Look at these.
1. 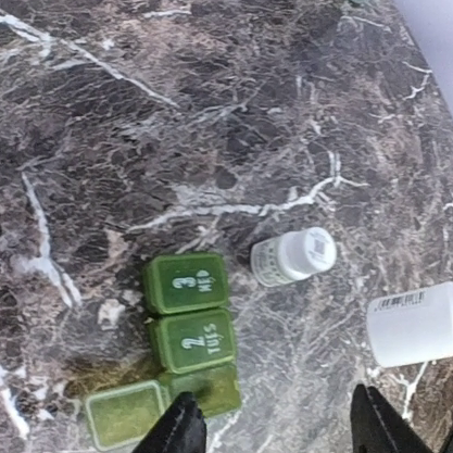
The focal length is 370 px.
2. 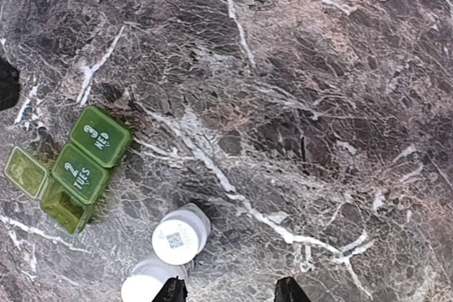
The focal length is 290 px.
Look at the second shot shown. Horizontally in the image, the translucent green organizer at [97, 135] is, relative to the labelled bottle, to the left.
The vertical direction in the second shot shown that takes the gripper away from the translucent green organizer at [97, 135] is down.
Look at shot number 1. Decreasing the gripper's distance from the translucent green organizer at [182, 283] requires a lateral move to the left.
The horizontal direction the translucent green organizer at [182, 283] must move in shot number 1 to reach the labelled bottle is right.
